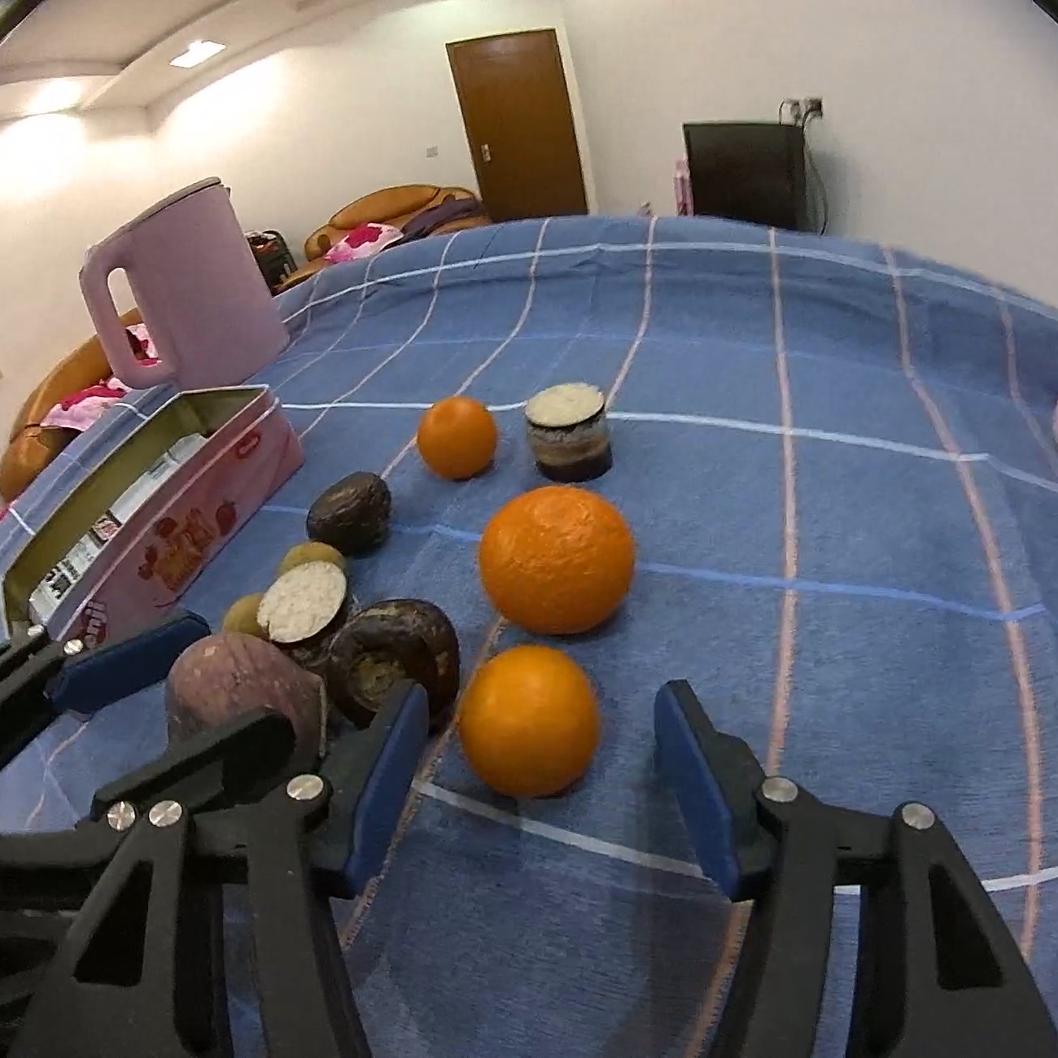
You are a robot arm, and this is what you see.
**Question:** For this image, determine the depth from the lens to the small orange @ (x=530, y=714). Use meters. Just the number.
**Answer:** 0.108

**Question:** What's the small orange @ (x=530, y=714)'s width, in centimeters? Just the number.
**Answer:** 3.3

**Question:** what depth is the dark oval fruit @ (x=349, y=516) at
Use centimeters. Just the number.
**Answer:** 18.1

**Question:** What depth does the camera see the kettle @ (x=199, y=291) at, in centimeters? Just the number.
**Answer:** 33.7

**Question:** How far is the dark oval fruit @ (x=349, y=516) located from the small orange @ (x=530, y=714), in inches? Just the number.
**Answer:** 4.5

